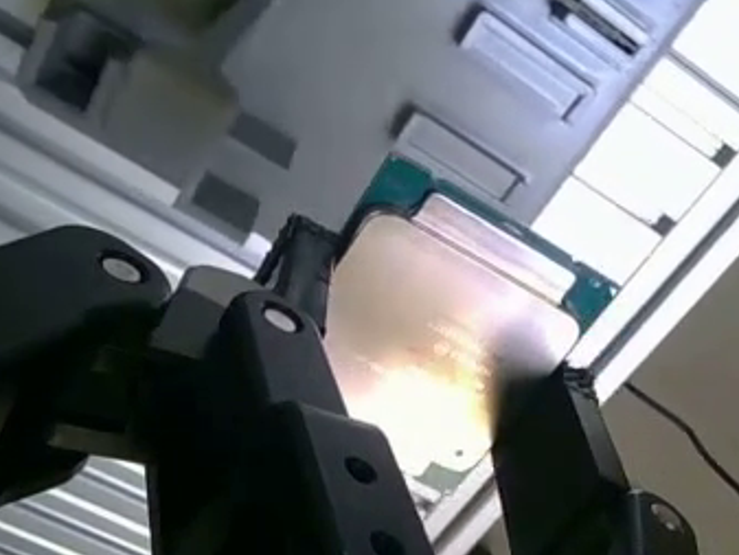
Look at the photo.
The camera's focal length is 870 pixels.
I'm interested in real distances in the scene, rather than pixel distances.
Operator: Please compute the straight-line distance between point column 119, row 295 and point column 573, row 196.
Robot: 31.8 cm
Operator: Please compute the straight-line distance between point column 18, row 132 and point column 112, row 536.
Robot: 23.4 cm
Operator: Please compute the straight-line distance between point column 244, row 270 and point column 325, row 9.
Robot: 12.5 cm
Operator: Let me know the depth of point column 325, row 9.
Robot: 35.5 cm
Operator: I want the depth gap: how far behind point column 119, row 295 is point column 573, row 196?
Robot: 29.2 cm
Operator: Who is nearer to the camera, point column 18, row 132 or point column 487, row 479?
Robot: point column 18, row 132
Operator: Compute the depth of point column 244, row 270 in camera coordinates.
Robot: 41.3 cm
